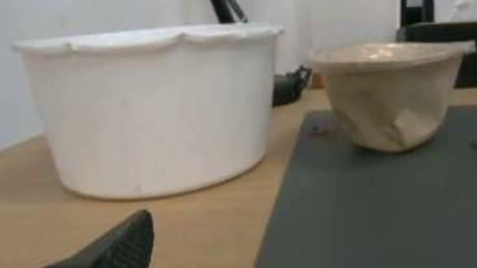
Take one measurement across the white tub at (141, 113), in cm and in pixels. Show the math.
Physical span ≈ 18.4 cm
Endpoints: (42, 123), (271, 102)
Span in the image = sqrt((271 - 42)^2 + (123 - 102)^2) = 230 px
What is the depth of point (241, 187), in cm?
34.4
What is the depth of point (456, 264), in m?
0.216
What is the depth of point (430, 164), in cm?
35.3
